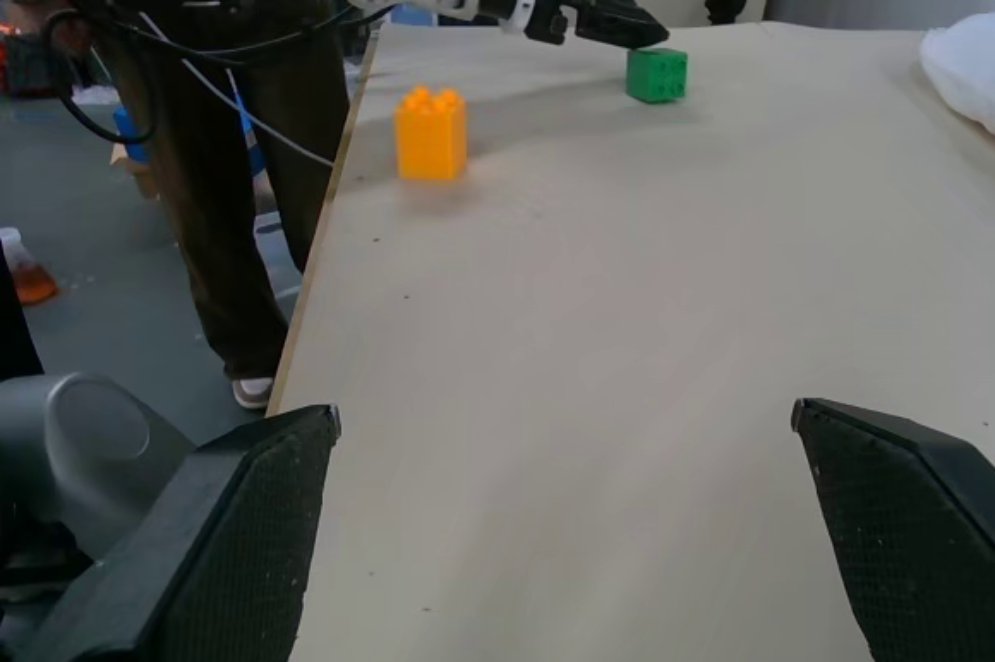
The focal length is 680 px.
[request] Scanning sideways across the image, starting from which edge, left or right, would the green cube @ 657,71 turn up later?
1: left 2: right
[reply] 1
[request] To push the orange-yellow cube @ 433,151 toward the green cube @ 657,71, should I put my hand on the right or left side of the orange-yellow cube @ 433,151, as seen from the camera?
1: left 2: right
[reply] 1
